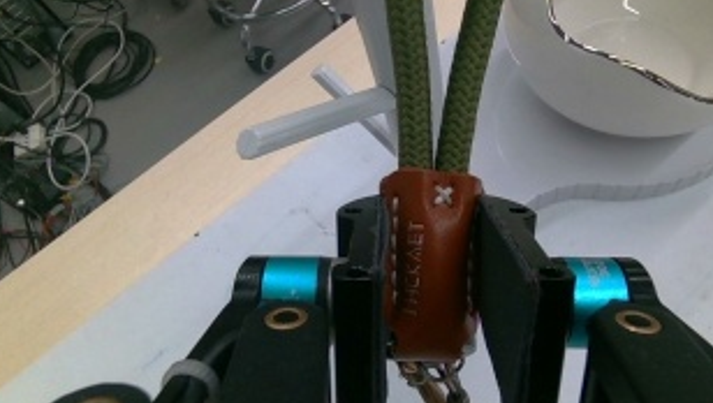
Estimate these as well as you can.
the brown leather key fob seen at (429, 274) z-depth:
93 mm
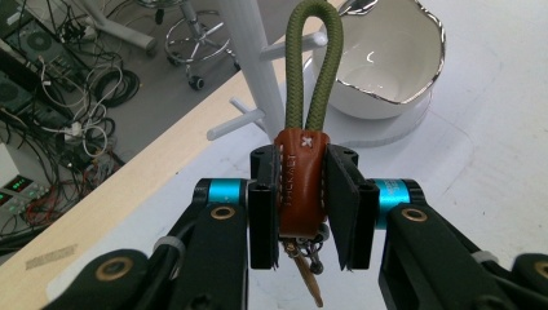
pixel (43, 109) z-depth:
1201 mm
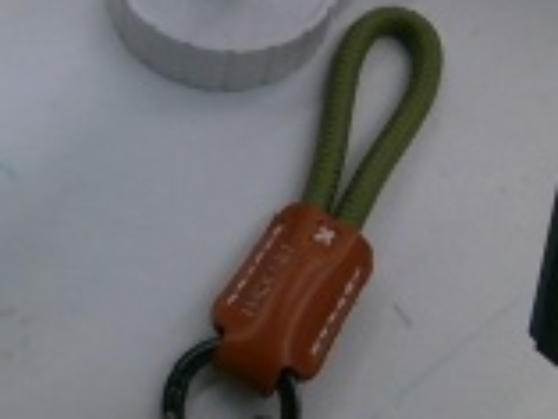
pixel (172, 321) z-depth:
171 mm
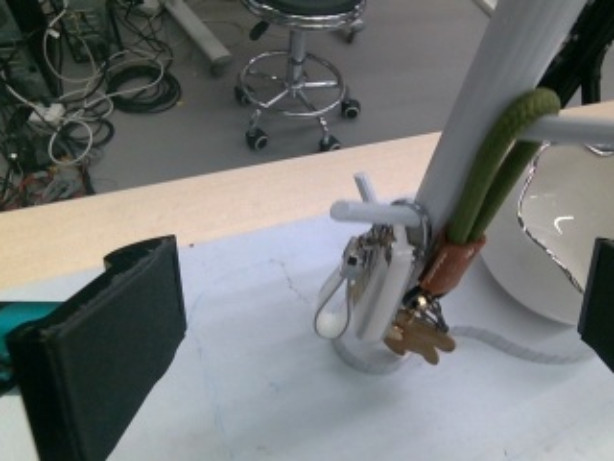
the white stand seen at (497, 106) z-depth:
117 mm
